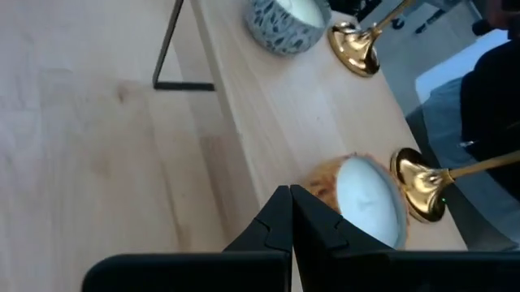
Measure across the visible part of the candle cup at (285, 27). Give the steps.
Actual span ≈ 5.3 cm
Edge pixels: (248, 27), (326, 27)
Apparent span = 326 − 248 = 78 px
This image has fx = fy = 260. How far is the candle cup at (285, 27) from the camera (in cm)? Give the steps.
Distance from the camera = focal length × actual span ÷ apparent span = 260 × 5.3 ÷ 78 = 17.7 cm
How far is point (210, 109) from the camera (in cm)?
32.7
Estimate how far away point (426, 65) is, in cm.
243.2
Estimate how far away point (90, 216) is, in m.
0.23
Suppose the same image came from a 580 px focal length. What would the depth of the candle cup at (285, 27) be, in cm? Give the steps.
Distance from the camera = focal length × actual span ÷ apparent span = 580 × 5.3 ÷ 78 = 39.4 cm
